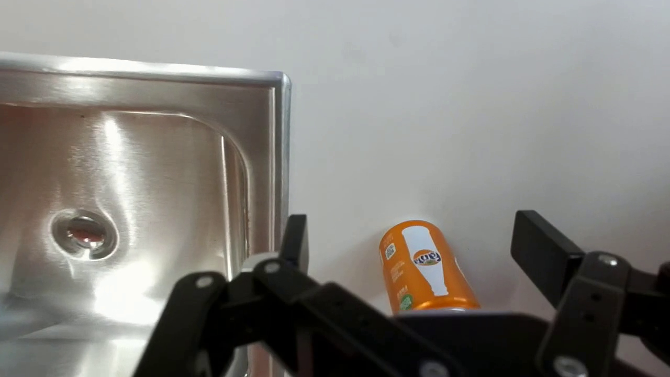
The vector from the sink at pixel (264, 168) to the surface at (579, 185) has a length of 25 centimetres.
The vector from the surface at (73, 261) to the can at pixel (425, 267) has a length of 40 centimetres.
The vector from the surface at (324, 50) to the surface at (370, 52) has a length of 3 centimetres.
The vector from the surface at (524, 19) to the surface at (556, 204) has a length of 15 centimetres.
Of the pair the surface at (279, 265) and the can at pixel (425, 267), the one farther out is the can at pixel (425, 267).
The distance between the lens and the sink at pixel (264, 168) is 29 centimetres.
